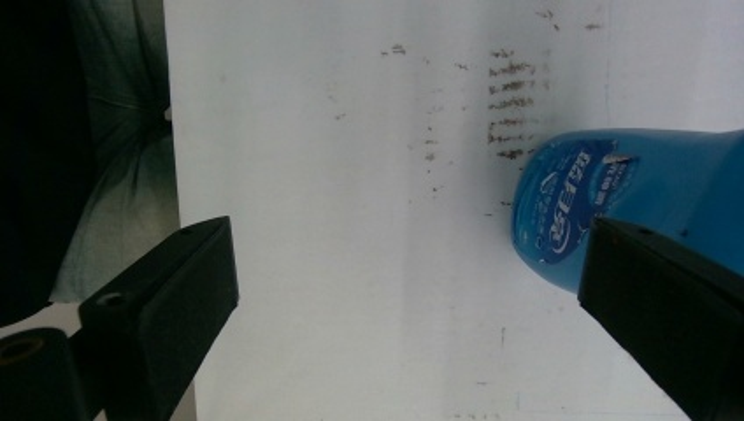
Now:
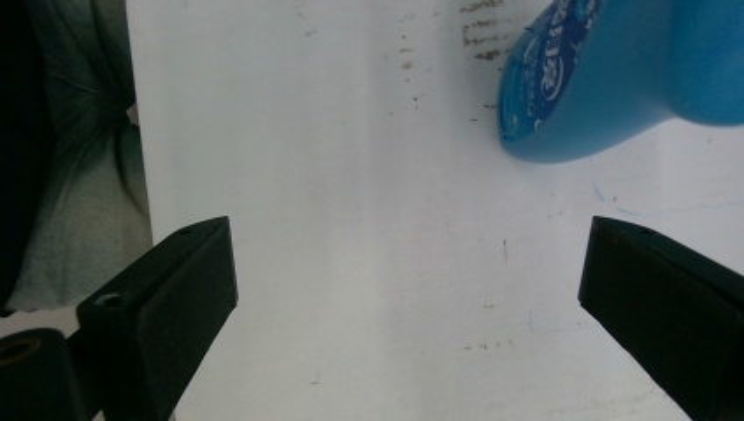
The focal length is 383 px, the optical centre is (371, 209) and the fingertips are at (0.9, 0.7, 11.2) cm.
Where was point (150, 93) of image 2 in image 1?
[187, 161]
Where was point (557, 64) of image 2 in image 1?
[565, 223]
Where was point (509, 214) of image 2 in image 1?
[511, 306]
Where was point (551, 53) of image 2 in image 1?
[563, 208]
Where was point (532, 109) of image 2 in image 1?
[540, 243]
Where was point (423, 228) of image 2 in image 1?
[428, 309]
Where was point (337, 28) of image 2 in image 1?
[366, 115]
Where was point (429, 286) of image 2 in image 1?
[428, 359]
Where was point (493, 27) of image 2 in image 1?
[520, 126]
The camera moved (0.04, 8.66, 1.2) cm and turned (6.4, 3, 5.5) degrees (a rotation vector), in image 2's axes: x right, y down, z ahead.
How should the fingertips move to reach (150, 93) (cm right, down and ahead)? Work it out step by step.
Same point in image 1: (187, 161)
Lens distortion: small
With the camera's turn undone = (187, 161) rotated by (-6.4, -3, -5.5) degrees = (161, 222)
Shift in y = 222 - 93 = 129 px
Pixels from centre = 222 - 209 = 13 px
Depth = (focal length × move down - pixels from centre × move ahead) / shift = (383 × 8.66 - 13 × 1.2) / 129 = (3316.78 - 15.6) / 129 = 3301.18 / 129 = 25.6 cm
Right of the camera = (x - centre x) × depth / focal length = (150 - 371) × 25.6 / 383 = -14.8 cm
Down from the camera = (y - centre y) × depth / focal length = (93 - 209) × 25.6 / 383 = -7.8 cm
Offset = (right, down, depth) - fingertips = (-14.8, -7.8, 25.6) - (0.9, 0.7, 11.2) = (-15.7, -8.5, 14.4) cm
If I closed now, would that point be between the fingertips? no
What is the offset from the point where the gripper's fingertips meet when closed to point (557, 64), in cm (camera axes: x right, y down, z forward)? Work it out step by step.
Same point in image 1: (565, 223)
Lens distortion: small
With the camera's turn undone = (565, 223) rotated by (-6.4, -3, -5.5) degrees = (544, 248)
Shift in y = 248 - 64 = 184 px
Pixels from centre = 248 - 209 = 39 px
Depth = (focal length × move down - pixels from centre × move ahead) / shift = (383 × 8.66 - 39 × 1.2) / 184 = (3316.78 - 46.8) / 184 = 3269.98 / 184 = 17.8 cm
Right of the camera = (x - centre x) × depth / focal length = (557 - 371) × 17.8 / 383 = 8.6 cm
Down from the camera = (y - centre y) × depth / focal length = (64 - 209) × 17.8 / 383 = -6.7 cm
Offset = (right, down, depth) - fingertips = (8.6, -6.7, 17.8) - (0.9, 0.7, 11.2) = (7.7, -7.4, 6.6) cm
If I closed now, would that point be between the fingertips? no
